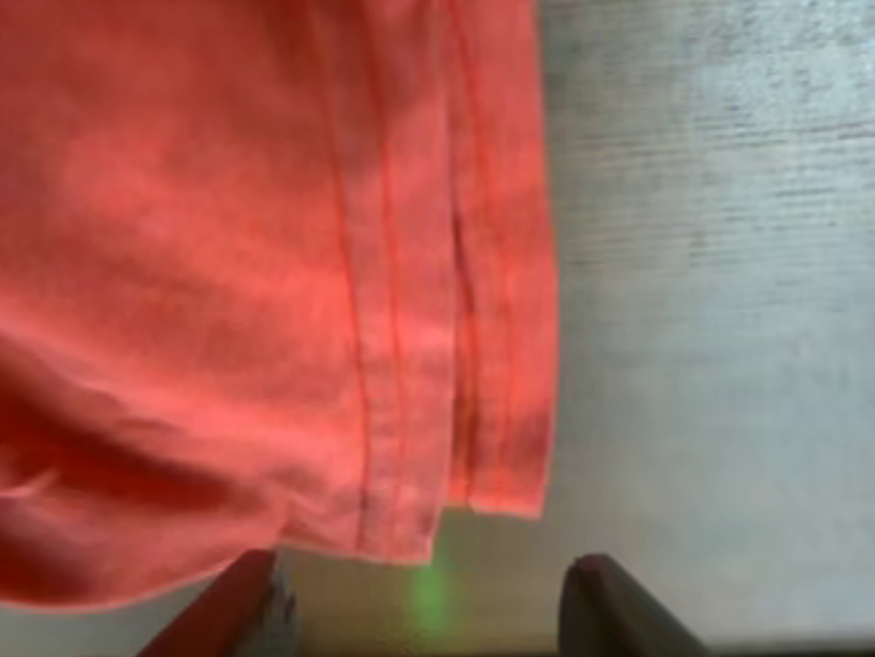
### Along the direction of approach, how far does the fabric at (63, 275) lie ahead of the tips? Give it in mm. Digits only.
41

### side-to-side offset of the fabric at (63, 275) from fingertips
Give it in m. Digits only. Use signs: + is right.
-0.051

